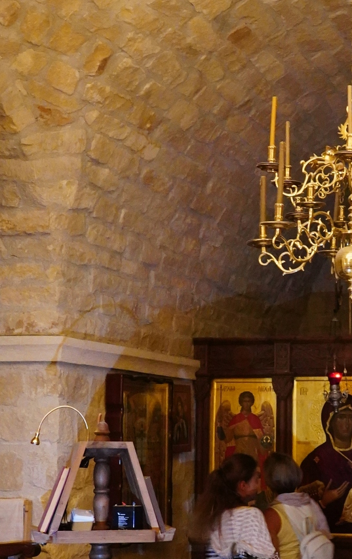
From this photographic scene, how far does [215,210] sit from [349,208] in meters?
3.10

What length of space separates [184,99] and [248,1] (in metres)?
0.70

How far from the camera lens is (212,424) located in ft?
24.5

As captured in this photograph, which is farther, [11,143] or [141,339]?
[141,339]

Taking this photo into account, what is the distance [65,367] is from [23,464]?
0.58m

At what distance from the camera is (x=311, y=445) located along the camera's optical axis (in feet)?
23.4

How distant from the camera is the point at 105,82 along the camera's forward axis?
5563 millimetres

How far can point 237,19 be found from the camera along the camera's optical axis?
5.96m

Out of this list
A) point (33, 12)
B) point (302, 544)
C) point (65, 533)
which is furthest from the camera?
point (302, 544)

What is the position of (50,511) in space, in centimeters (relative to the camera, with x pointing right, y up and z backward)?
(-48, -89, -393)

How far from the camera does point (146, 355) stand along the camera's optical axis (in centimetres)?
665

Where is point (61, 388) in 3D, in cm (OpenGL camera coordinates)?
(-63, -60, -572)

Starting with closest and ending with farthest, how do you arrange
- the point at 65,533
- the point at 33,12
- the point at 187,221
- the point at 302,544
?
the point at 65,533
the point at 33,12
the point at 302,544
the point at 187,221

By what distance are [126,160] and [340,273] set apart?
2031mm

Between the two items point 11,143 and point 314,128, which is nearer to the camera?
point 11,143

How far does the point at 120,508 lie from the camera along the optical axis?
156 inches

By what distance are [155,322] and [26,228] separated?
1461 millimetres

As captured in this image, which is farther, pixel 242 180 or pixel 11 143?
pixel 242 180

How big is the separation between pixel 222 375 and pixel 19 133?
272 cm

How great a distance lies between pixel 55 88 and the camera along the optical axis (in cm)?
542

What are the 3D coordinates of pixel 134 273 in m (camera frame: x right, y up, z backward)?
(-0.26, 0.03, -6.59)

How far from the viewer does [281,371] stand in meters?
7.26

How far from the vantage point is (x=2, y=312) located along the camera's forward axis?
5.80 meters
